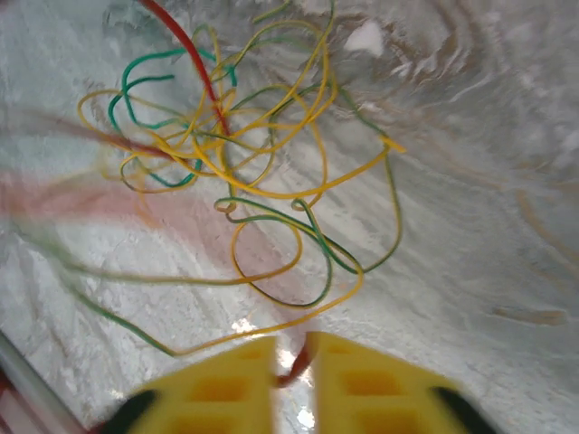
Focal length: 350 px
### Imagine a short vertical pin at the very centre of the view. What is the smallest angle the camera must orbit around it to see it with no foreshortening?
63°

